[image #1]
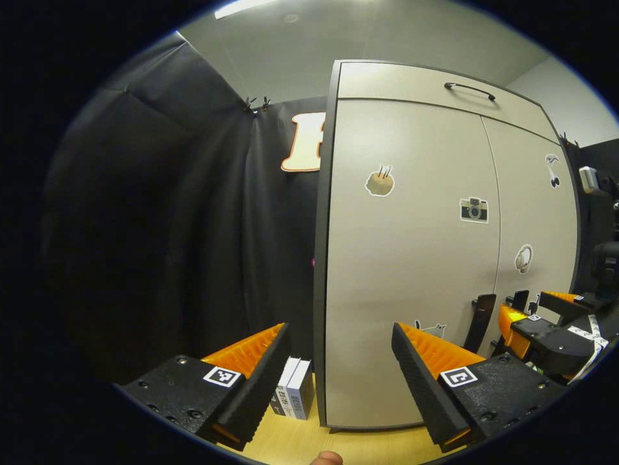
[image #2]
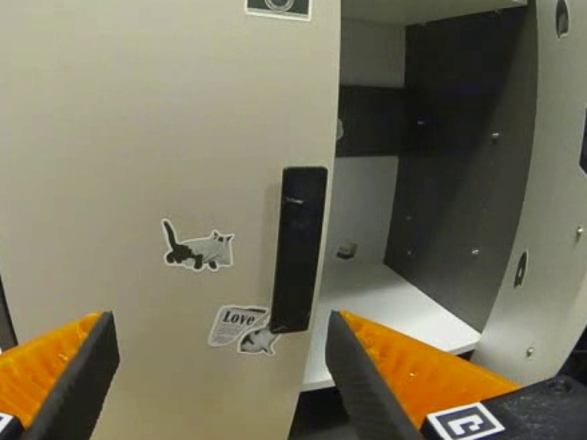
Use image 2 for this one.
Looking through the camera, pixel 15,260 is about 26 cm away.
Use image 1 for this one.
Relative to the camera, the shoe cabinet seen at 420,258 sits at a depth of 23 cm.
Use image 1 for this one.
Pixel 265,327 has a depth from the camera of 75 cm.
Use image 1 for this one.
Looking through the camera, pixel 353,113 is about 26 cm away.
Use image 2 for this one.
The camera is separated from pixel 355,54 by 58 cm.
